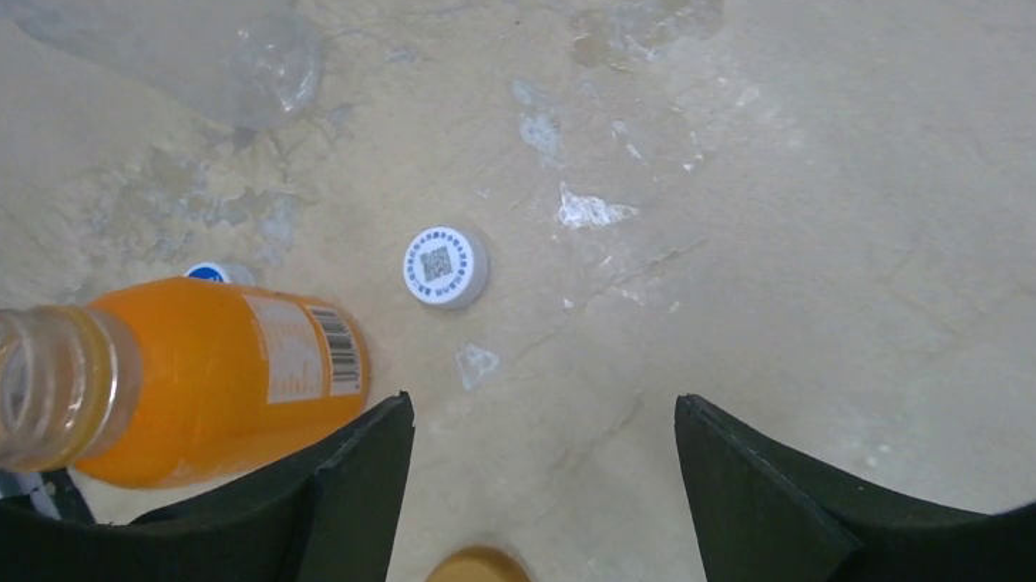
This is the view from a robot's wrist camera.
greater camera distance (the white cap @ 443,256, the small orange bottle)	the white cap
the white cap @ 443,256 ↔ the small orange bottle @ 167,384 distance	4 inches
